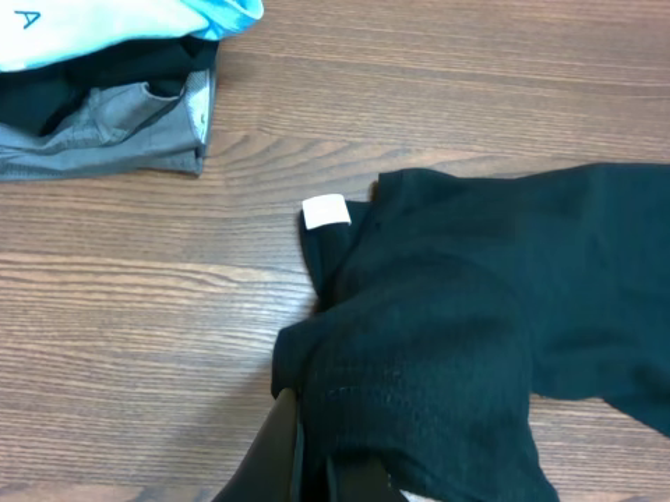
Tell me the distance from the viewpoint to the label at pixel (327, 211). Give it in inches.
14.7
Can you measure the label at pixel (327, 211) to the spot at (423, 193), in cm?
8.4
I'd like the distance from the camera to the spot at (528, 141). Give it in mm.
441
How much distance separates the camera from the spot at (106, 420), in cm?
31.4
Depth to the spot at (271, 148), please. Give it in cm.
40.1
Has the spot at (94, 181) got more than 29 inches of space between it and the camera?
no
